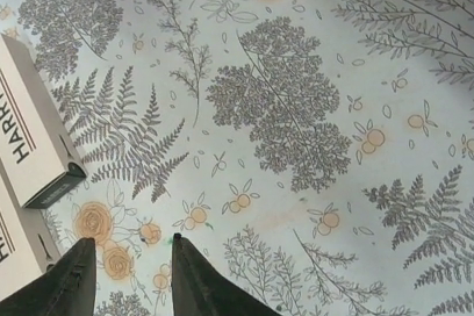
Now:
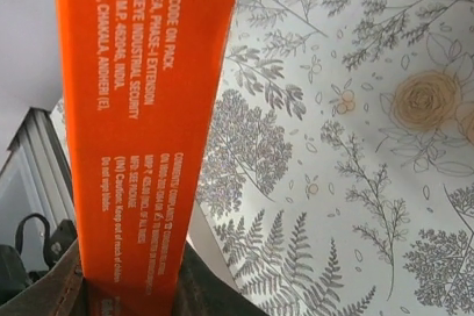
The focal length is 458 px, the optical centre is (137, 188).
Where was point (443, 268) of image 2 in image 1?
[233, 95]
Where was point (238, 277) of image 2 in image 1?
[73, 131]
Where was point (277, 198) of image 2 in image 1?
[108, 56]
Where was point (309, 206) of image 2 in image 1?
[135, 60]
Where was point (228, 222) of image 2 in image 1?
[64, 84]
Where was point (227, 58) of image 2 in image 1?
out of view
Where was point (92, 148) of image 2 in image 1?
moved
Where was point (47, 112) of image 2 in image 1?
out of view
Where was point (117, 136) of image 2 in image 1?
moved
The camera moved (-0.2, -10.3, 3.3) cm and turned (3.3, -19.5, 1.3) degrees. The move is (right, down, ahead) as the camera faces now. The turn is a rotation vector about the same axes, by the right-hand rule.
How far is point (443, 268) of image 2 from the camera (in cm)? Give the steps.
Match in image 1: (233, 95)
Lens distortion: small
With the camera's turn undone = (233, 95) rotated by (-3.3, 19.5, -1.3) degrees = (411, 107)
Parallax in y = 107 − 268 = -161 px
Pixels from centre = 107 − 188 = -81 px
Depth = (focal length × move down − pixels from centre × move ahead) ÷ parallax = (458 × (-10.3) − (-81) × 3.3) ÷ (-161) = (-4717.4 − (-267.3)) ÷ (-161) = -4450.1 ÷ (-161) = 27.6 cm
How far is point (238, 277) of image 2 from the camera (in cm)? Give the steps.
Match in image 1: (73, 131)
Lens distortion: small
With the camera's turn undone = (73, 131) rotated by (-3.3, 19.5, -1.3) degrees = (230, 157)
Parallax in y = 157 − 277 = -120 px
Pixels from centre = 157 − 188 = -31 px
Depth = (focal length × move down − pixels from centre × move ahead) ÷ parallax = (458 × (-10.3) − (-31) × 3.3) ÷ (-120) = (-4717.4 − (-102.3)) ÷ (-120) = -4615.1 ÷ (-120) = 38.5 cm
